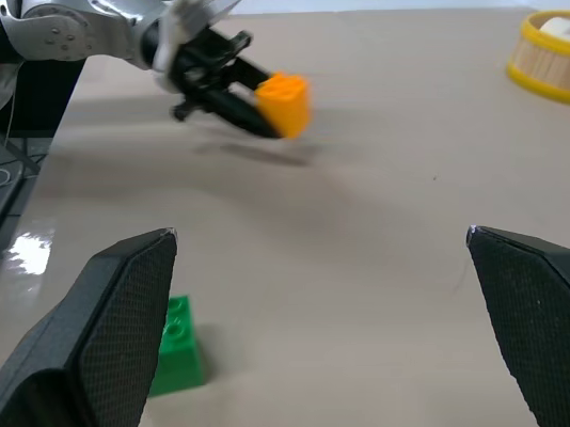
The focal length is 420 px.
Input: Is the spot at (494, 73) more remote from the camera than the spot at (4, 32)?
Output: yep
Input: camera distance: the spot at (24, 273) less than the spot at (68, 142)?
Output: yep
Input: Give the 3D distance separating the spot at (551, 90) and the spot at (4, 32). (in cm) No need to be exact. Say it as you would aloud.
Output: fifty-five centimetres
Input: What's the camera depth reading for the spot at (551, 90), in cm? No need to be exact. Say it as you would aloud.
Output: forty-eight centimetres
